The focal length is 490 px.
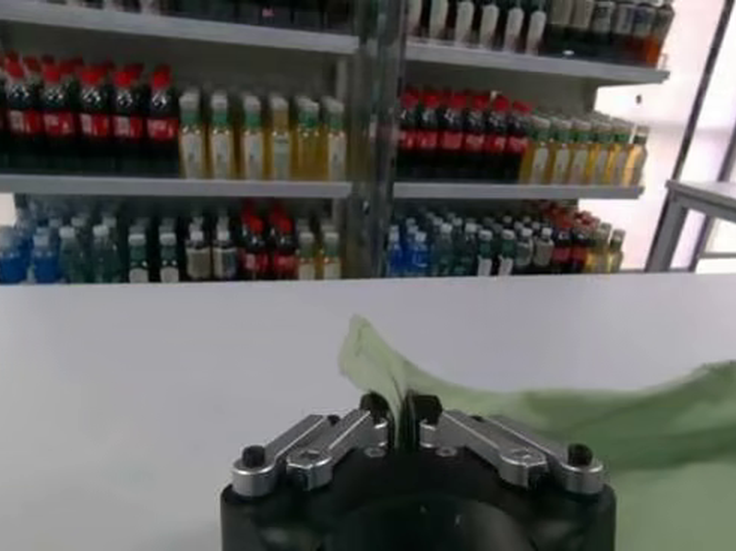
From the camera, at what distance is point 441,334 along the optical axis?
1.591ft

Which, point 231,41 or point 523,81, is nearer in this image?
point 231,41

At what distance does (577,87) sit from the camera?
1.77 metres

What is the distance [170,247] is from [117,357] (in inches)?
36.76

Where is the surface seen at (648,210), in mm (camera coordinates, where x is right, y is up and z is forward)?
(1342, 312, 2324)

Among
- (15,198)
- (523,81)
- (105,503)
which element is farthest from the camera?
(523,81)

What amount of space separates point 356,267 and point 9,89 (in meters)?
0.88

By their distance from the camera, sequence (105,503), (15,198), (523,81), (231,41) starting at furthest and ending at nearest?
(523,81)
(15,198)
(231,41)
(105,503)

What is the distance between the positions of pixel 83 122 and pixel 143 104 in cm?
13.4

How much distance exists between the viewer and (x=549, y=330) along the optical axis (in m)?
0.52

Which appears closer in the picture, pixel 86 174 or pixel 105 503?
pixel 105 503

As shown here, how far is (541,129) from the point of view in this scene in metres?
1.44

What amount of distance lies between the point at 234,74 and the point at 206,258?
1.782ft

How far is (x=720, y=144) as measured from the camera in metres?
2.30

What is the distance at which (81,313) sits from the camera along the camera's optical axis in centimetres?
44.3

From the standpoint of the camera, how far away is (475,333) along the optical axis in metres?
0.49

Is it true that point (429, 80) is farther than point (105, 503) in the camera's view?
Yes

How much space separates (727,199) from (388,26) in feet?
3.14

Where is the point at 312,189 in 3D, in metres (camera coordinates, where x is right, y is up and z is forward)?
(-0.143, 0.223, 1.280)

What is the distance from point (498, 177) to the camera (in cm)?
147.7

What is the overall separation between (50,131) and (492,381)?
1.12m

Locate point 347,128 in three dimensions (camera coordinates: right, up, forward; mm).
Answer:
(-55, 389, 1302)

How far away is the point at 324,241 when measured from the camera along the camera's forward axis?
137.3 centimetres
